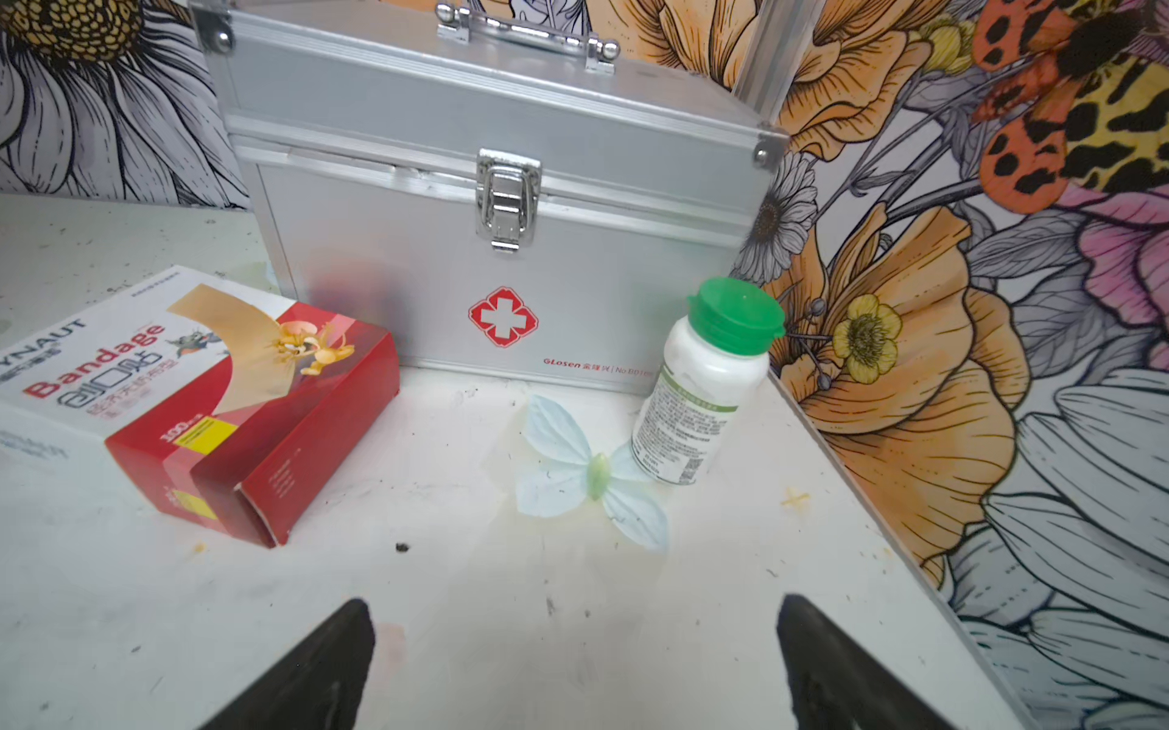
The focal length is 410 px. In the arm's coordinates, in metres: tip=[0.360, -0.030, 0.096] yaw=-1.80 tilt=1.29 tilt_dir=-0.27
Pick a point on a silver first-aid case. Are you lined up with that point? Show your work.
Silver first-aid case: pixel (494, 266)
Going straight down, the gripper lands at: (539, 709)
Error right in the image ≈ -0.045 m
Error up in the image ≈ 0.165 m
Image right, in the arm's axes = (cos(yaw), sin(yaw)) = (cos(-1.80), sin(-1.80)) = (-0.227, -0.974)
Image up, in the arm's axes = (-sin(yaw), cos(yaw)) = (0.974, -0.227)
Move = error right × image right + error up × image up = -0.045 × (-0.227, -0.974) + 0.165 × (0.974, -0.227) = (0.171, 0.006) m
Goal = tip + move = (0.360, -0.030) + (0.171, 0.006) = (0.531, -0.024) m
Length of the move = √(0.171² + 0.006²) = 0.171 m
Lined up (within 0.02 m)? 0.171 ≥ 0.02, so no
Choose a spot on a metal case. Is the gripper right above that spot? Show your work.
Metal case: pixel (411, 266)
Going straight down, the gripper lands at: (539, 709)
Error right in the image ≈ -0.090 m
Error up in the image ≈ 0.164 m
Image right, in the arm's axes = (cos(yaw), sin(yaw)) = (cos(-1.80), sin(-1.80)) = (-0.227, -0.974)
Image up, in the arm's axes = (-sin(yaw), cos(yaw)) = (0.974, -0.227)
Move = error right × image right + error up × image up = -0.090 × (-0.227, -0.974) + 0.164 × (0.974, -0.227) = (0.180, 0.050) m
Goal = tip + move = (0.360, -0.030) + (0.180, 0.050) = (0.540, 0.020) m
Length of the move = √(0.180² + 0.050²) = 0.187 m
Lined up (within 0.02 m)? 0.187 ≥ 0.02, so no
